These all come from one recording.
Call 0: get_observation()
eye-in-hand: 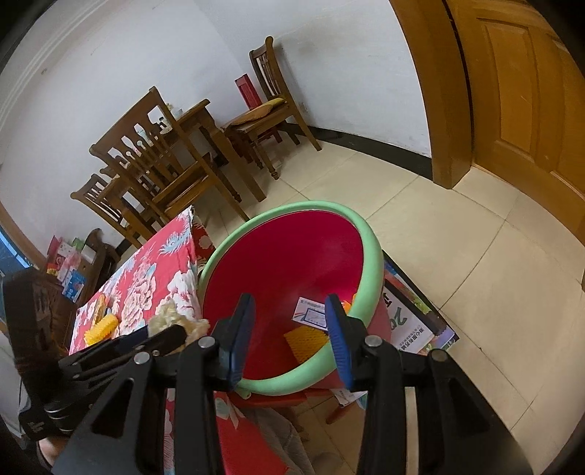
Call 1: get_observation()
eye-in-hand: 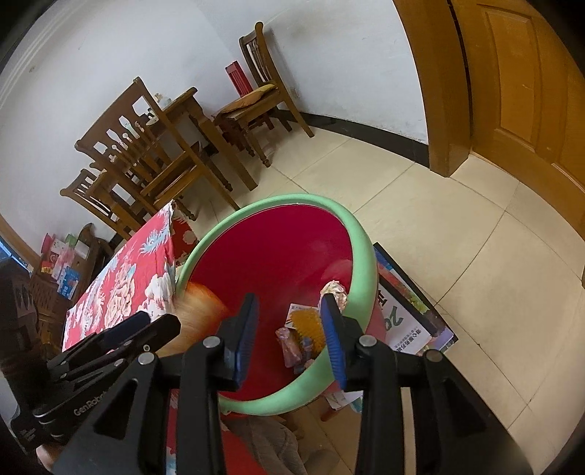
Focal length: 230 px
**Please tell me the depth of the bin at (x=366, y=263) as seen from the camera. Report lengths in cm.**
That's 15.3 cm.

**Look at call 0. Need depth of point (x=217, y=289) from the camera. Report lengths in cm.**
31.9 cm from the camera.

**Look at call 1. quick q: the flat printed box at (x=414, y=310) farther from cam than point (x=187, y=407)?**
Yep.

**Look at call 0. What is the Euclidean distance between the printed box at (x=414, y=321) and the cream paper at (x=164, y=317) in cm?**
Straight line: 38.9 cm.

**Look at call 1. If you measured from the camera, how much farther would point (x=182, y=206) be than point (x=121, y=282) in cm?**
Point (x=182, y=206) sits 111.4 cm further back.

